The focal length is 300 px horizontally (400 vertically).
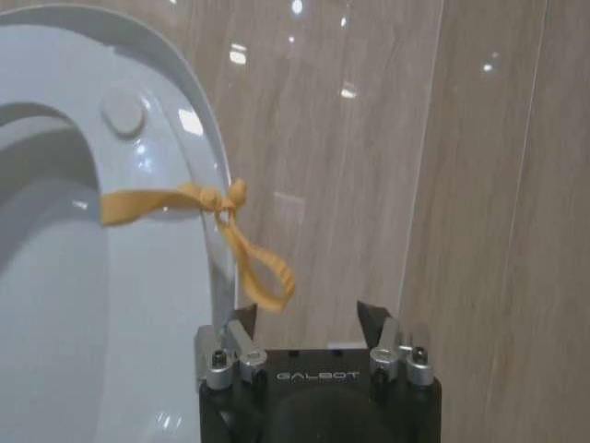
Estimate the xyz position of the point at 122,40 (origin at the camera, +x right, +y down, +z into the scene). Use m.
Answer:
(-0.182, -0.146, 0.307)

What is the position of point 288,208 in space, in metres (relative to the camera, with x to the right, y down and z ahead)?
(-0.017, -0.027, 0.564)

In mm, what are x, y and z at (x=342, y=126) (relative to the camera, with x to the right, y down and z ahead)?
(90, -148, 584)

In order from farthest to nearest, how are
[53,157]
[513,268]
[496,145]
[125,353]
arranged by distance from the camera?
[496,145] > [513,268] > [53,157] > [125,353]

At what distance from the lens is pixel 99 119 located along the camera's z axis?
0.799 ft

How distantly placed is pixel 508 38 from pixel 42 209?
2.059ft

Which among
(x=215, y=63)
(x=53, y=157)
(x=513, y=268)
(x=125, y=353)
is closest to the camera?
(x=125, y=353)

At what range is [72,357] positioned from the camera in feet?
0.89

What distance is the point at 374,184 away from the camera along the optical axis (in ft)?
1.91

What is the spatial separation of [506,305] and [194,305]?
0.36 metres

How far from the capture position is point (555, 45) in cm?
37.0

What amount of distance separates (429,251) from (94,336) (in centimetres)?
52.3

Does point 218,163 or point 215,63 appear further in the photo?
point 215,63

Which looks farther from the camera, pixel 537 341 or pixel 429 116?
pixel 429 116

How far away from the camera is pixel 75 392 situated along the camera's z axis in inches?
10.51

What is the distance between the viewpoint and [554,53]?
37.0 cm

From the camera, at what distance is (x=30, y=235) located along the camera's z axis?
0.898 ft

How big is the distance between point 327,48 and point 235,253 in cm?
46.3

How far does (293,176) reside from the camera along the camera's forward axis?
0.57m

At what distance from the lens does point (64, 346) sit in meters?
0.27

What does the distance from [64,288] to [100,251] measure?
39 millimetres

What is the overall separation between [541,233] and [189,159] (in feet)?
1.27

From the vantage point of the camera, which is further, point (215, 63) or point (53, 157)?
point (215, 63)
